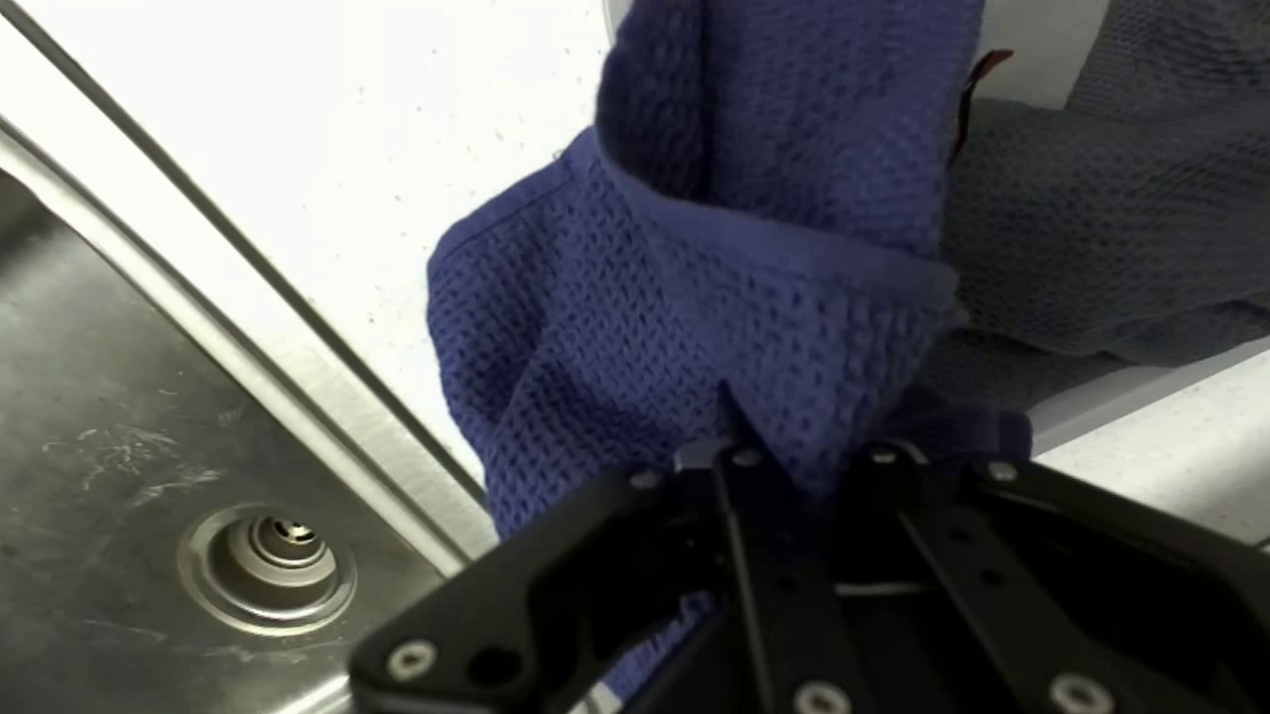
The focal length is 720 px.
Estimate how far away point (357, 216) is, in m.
0.288
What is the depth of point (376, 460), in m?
0.334
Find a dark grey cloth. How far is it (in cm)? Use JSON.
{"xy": [1108, 239], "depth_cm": 25.2}
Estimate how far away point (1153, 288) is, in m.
0.259
